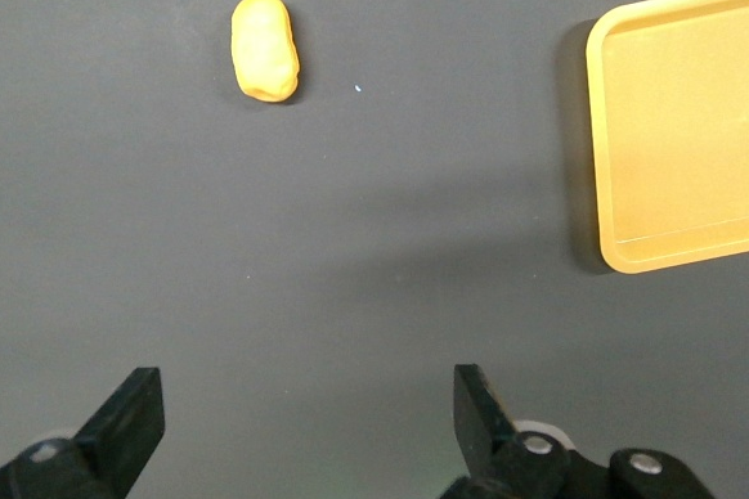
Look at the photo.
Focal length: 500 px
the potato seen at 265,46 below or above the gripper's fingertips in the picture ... above
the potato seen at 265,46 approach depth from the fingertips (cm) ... 28
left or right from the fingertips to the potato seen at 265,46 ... left
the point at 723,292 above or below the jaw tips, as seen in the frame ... above
